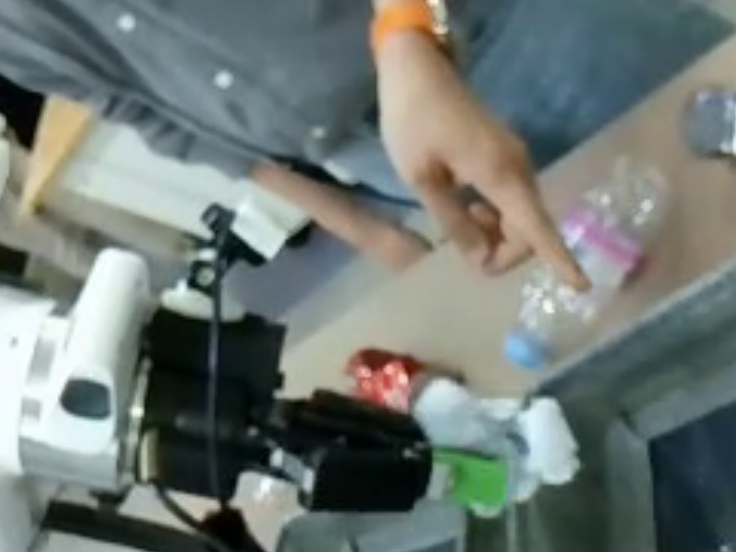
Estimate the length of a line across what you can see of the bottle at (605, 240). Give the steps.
Physical size ~ 16.7 cm
Opposite edges: (506, 348), (662, 179)
Size in the image = sqrt((662 - 506)**2 + (348 - 179)**2) = 230 px
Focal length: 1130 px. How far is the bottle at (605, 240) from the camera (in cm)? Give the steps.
Distance = focal length * physical size / size in the image = 1130 * 16.7 / 230 = 82.0 cm
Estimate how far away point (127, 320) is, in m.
0.498
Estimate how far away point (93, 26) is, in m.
0.938
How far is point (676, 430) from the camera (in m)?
0.681
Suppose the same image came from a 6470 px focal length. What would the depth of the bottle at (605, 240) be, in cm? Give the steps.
Distance = focal length * physical size / size in the image = 6470 * 16.7 / 230 = 469.8 cm
